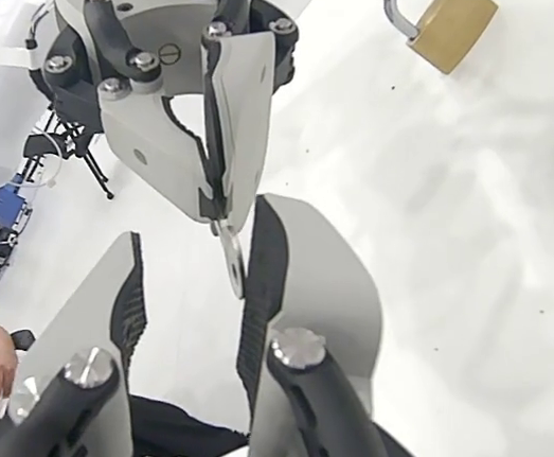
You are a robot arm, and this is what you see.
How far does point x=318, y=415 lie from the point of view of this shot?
0.077 m.
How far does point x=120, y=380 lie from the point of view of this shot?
0.081 m.
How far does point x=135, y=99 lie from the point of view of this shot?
0.146 m.
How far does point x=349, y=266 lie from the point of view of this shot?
0.107 m.
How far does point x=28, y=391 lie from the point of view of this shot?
0.079 m.
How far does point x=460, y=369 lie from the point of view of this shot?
0.224 m.
